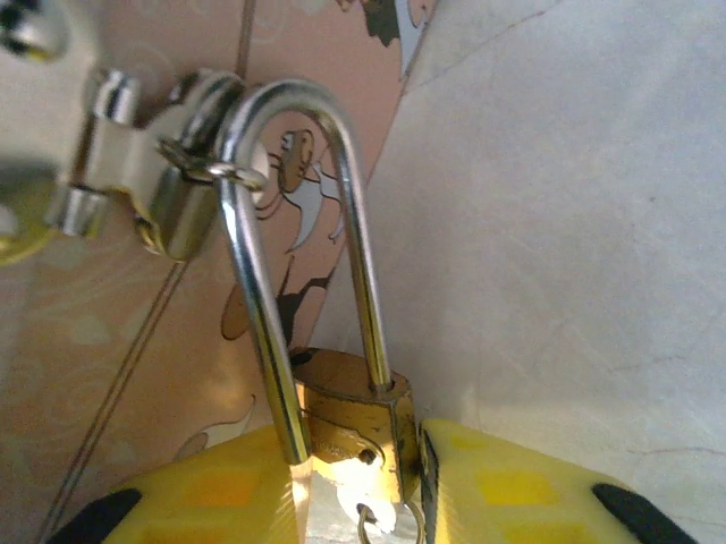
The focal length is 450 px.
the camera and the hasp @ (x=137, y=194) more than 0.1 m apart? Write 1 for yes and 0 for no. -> 0
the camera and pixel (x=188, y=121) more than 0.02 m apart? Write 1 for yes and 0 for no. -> 1
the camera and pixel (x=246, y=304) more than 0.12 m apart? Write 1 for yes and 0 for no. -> 0
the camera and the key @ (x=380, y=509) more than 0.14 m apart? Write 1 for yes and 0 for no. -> 0
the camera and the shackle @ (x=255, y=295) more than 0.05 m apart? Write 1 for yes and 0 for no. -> 1
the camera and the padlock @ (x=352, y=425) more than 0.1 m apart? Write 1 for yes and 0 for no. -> 0
